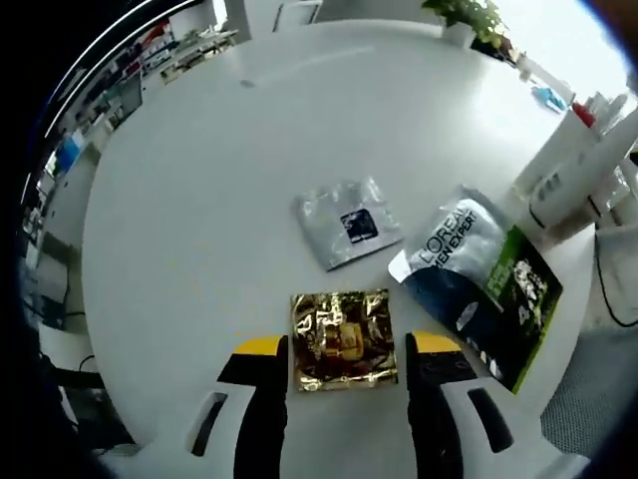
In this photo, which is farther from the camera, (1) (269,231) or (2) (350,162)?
(2) (350,162)

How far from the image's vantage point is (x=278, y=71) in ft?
0.882

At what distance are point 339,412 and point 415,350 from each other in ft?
0.234

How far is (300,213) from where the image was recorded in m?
0.155

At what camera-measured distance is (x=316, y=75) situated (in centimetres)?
25.1

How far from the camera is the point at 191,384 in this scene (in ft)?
0.343

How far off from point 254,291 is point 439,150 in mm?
207

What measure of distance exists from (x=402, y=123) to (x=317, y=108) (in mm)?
99

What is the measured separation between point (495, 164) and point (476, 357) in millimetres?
199

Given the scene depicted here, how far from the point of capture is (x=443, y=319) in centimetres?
12.1

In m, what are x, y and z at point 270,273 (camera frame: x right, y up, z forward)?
(-0.047, -0.019, 0.138)

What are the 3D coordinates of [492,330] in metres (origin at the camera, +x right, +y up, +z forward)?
(0.111, -0.062, 0.115)

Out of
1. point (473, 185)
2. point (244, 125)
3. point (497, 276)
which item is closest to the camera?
point (497, 276)

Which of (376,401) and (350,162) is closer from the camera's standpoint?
(376,401)

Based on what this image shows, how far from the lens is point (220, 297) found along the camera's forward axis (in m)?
0.132

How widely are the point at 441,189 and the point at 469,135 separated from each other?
0.112m

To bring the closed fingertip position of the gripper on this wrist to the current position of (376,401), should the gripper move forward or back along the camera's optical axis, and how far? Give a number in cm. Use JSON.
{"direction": "back", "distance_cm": 1.9}

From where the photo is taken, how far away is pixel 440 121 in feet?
0.658

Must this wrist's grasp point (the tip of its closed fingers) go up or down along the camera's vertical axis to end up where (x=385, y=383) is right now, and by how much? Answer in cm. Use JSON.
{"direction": "down", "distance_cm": 3.5}

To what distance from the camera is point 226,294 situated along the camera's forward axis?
132 millimetres

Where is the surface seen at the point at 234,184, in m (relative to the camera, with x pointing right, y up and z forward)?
(-0.096, 0.056, 0.169)

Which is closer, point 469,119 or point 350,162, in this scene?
point 350,162

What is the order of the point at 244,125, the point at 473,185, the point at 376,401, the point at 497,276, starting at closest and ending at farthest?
the point at 376,401 → the point at 497,276 → the point at 473,185 → the point at 244,125

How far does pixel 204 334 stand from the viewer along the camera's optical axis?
0.121 metres

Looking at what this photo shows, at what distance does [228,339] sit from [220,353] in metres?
0.013

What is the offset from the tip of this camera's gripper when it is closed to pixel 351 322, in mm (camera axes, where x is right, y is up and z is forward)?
(9, 3, 1)

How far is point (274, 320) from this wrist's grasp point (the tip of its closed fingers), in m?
0.040
